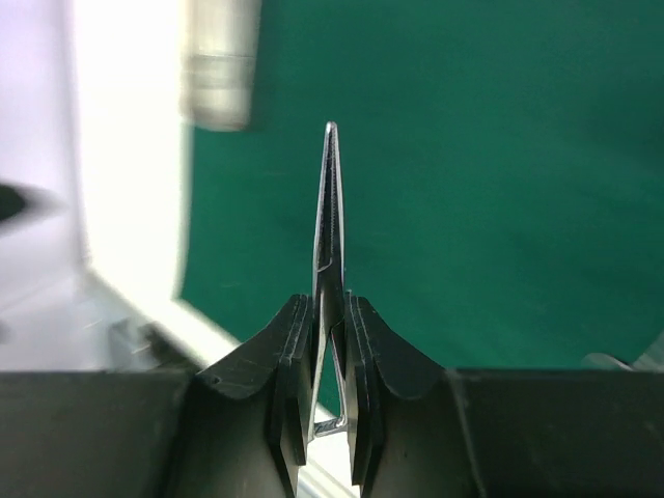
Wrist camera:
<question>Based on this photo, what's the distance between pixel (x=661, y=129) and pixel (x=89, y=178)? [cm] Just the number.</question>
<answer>62.6</answer>
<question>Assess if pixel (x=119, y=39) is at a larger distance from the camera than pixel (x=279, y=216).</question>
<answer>yes</answer>
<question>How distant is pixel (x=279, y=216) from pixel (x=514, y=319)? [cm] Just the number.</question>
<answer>21.7</answer>
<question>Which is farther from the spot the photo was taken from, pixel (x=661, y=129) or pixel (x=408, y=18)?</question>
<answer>pixel (x=408, y=18)</answer>
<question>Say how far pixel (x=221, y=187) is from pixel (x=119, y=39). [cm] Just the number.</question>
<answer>21.1</answer>
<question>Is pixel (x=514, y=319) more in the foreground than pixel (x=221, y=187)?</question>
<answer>yes</answer>
